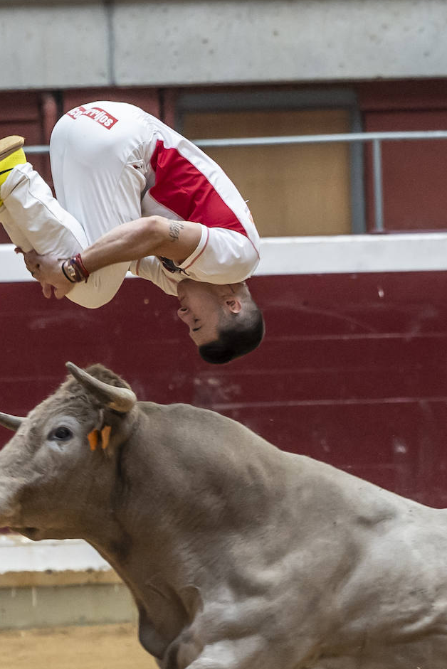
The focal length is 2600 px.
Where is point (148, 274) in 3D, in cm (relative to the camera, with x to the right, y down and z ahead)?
(-24, -19, 846)

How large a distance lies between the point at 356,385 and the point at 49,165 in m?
3.21

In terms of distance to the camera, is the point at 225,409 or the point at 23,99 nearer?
the point at 225,409

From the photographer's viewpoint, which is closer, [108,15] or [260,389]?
[260,389]

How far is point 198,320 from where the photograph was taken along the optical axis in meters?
8.00

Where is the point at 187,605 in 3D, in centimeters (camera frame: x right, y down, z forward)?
(-10, 74, 712)

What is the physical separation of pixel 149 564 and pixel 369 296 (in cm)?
901

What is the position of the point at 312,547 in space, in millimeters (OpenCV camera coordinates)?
(242, 582, 7097)

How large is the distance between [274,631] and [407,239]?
9463 millimetres

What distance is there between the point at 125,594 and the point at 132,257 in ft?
28.2

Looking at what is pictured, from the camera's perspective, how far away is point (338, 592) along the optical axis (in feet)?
23.3

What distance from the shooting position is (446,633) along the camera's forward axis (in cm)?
716

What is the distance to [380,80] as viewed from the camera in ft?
66.6

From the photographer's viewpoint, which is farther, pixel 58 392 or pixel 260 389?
pixel 260 389

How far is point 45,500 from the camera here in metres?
7.00

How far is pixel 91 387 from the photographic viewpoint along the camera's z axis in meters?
6.90

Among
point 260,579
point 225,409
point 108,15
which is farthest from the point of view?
point 108,15

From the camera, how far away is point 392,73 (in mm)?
20058

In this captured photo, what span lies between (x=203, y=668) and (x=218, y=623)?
0.69 feet

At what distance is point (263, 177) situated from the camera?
19.9 meters

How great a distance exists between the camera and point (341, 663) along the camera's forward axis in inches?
280

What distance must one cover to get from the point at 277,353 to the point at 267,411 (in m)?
0.36

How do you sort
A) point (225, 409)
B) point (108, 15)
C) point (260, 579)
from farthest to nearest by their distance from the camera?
point (108, 15) > point (225, 409) > point (260, 579)
